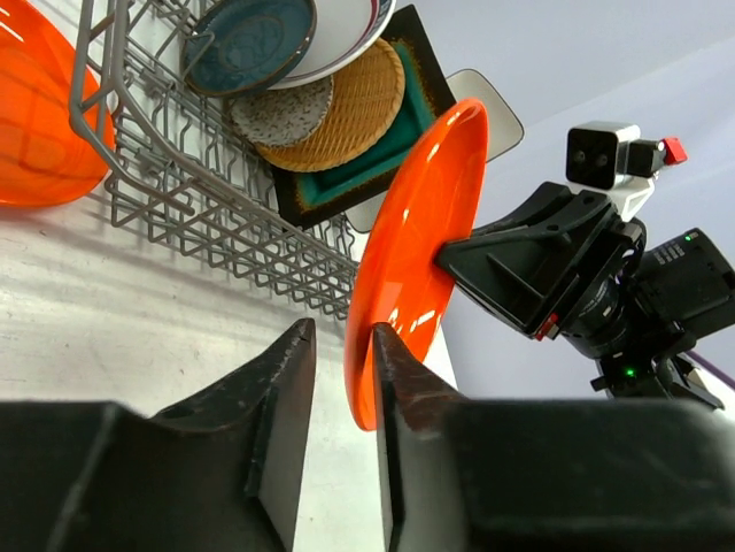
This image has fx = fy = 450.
Input: Estimate how much forward motion is left before the fingertips come level with the teal plate at (x=310, y=196). A rough figure will do. Reply in plain English.
Output: The forward distance from the fingertips along the gripper's axis to the teal plate at (x=310, y=196) is 28 cm.
Input: For the fingertips, which is closer: the white round plate at (x=348, y=23) or the orange plate at (x=49, y=167)? Reply in plain English.
Output: Between the white round plate at (x=348, y=23) and the orange plate at (x=49, y=167), my fingertips are closest to the orange plate.
Input: The teal plate at (x=310, y=196), left or right of the fingertips, and how much? A rough figure will do. Reply in plain English.
Output: In the left-right direction, the teal plate at (x=310, y=196) is displaced from the claw by 5 cm to the left.
